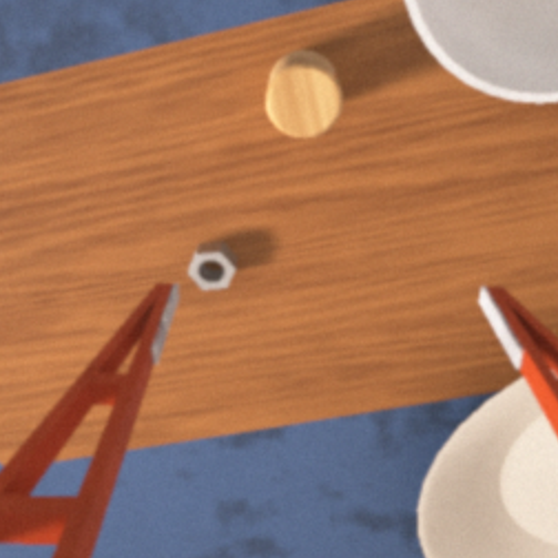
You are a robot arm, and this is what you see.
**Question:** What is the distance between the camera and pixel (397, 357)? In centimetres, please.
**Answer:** Around 28.6 cm.

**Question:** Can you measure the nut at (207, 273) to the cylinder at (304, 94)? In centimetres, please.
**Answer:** It comes to 10.6 cm.

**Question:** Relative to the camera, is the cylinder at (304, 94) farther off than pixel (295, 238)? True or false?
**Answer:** False.

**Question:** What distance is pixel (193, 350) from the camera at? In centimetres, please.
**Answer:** That's 28.7 cm.

